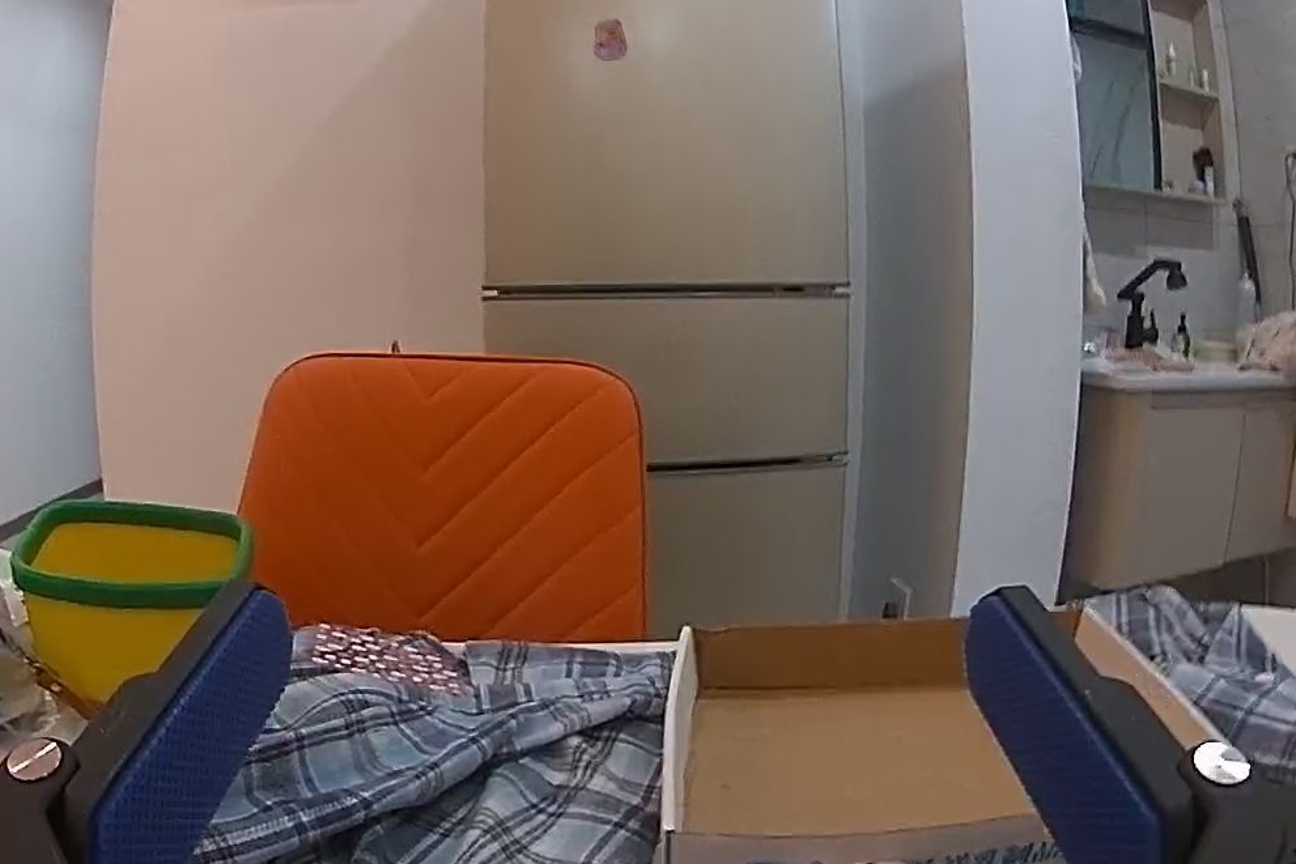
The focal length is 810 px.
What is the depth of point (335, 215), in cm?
152.8
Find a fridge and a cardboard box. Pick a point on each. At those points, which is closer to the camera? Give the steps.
Fridge: pixel (665, 63), depth ~ 107.1 cm
Cardboard box: pixel (810, 748), depth ~ 35.6 cm
Comparison: 35.6 < 107.1
Closer: cardboard box
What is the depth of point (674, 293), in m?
1.094
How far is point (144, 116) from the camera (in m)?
1.468
